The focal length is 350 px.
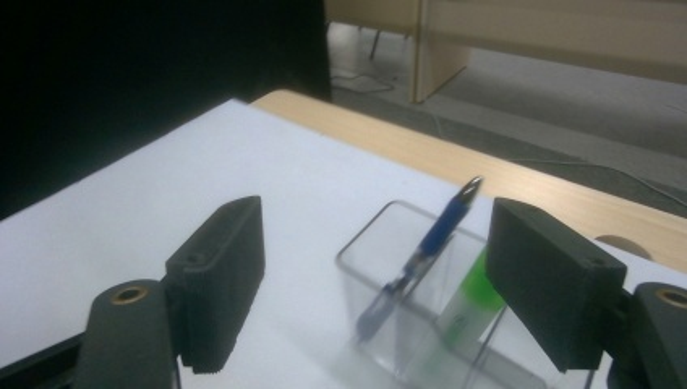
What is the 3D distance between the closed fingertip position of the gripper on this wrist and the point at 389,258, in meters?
0.125

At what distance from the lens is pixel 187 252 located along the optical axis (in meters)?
0.069

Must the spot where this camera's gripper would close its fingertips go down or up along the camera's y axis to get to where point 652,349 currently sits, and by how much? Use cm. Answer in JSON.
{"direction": "down", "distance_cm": 1.6}

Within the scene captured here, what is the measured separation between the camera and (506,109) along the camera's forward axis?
5.801 ft

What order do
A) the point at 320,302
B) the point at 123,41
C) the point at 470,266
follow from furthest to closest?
1. the point at 123,41
2. the point at 320,302
3. the point at 470,266

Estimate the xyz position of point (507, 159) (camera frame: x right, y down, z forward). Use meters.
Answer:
(0.697, -0.147, 1.484)

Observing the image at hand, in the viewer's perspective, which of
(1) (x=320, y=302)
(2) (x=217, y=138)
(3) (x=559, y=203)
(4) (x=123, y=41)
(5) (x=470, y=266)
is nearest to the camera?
(5) (x=470, y=266)

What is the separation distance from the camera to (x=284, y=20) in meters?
1.274

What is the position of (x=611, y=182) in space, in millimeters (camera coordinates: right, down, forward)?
(1032, -46, 1342)

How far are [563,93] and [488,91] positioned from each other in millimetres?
375

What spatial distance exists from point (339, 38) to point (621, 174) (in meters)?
2.034

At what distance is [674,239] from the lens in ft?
1.095

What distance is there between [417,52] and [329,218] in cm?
153.1

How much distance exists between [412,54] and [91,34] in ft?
4.299

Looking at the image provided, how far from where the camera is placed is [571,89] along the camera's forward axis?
1863 mm

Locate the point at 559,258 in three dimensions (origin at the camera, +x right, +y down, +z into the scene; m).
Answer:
(0.044, 0.013, 0.071)

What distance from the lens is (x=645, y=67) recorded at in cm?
121.6

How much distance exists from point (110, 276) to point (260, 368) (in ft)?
0.592

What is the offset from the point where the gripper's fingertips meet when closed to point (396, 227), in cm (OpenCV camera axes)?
(2.5, 1.5, 11.5)

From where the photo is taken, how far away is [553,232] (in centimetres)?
7.8

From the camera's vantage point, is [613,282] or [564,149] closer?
[613,282]

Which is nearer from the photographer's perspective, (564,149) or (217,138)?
(217,138)

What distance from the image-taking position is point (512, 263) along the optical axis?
88mm

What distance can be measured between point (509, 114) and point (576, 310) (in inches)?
74.26

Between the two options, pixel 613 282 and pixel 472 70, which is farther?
pixel 472 70

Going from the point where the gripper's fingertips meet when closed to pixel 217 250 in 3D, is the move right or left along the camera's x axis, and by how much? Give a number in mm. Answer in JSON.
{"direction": "left", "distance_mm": 34}

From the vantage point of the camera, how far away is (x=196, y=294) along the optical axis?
0.064m
